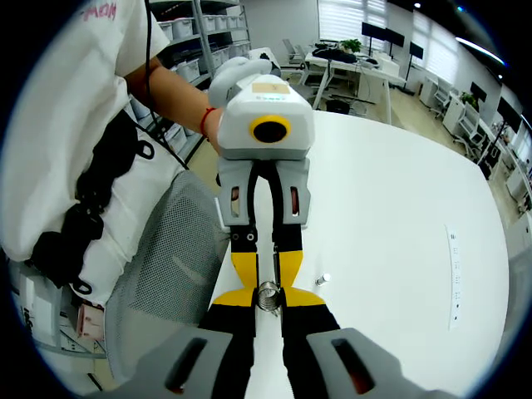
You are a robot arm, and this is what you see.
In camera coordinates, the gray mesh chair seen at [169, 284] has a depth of two hundred sixty-eight millimetres.
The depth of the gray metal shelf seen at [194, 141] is one thousand six hundred thirty-four millimetres.
